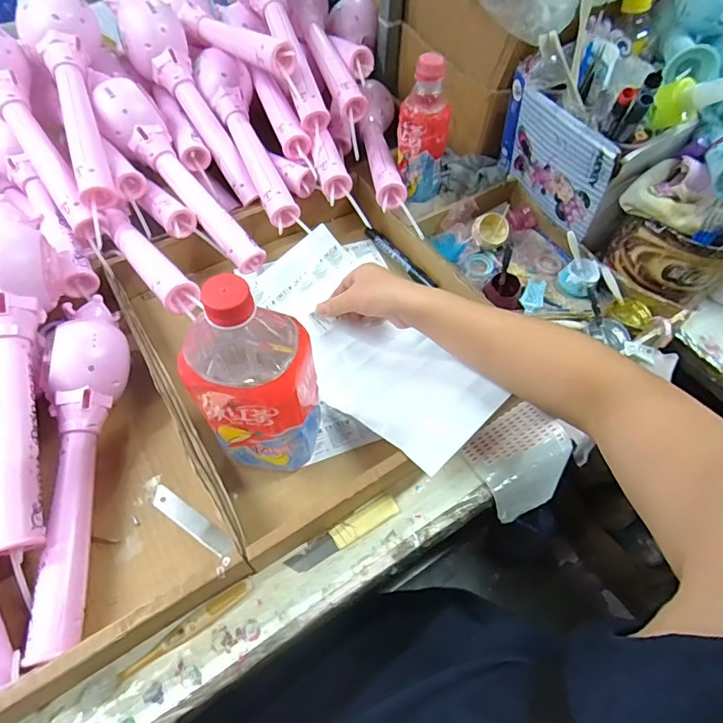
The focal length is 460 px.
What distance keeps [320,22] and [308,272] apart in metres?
0.366

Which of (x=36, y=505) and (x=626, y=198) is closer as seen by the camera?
(x=36, y=505)

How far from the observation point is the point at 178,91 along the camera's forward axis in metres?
0.584

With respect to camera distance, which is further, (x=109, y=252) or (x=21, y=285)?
(x=109, y=252)

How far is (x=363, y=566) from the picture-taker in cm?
40.8

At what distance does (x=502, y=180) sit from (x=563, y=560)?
0.912 meters

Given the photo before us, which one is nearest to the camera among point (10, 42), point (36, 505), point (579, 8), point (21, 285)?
point (36, 505)

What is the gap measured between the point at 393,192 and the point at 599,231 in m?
0.281

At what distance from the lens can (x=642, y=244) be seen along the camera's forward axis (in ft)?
1.731

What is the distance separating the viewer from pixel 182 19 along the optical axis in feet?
1.942

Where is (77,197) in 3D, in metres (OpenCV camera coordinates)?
(-0.303, -0.176, 0.489)

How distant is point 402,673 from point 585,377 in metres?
0.301

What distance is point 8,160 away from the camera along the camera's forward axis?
536 mm

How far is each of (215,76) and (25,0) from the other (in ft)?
0.680

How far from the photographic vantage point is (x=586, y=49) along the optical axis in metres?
0.503

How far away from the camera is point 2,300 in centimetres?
38.9

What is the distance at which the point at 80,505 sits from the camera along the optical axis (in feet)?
1.258

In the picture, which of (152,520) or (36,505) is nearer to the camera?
(36,505)

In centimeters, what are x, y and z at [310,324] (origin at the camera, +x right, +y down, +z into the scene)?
(-5.9, -4.3, 52.9)

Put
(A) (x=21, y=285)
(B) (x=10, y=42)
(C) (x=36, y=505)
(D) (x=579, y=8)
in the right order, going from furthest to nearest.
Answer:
(B) (x=10, y=42) → (D) (x=579, y=8) → (A) (x=21, y=285) → (C) (x=36, y=505)

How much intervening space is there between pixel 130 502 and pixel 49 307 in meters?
0.199

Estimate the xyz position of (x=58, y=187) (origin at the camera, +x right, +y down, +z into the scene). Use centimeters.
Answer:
(-33.3, -19.1, 50.3)

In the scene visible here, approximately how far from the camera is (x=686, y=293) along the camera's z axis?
0.541 m
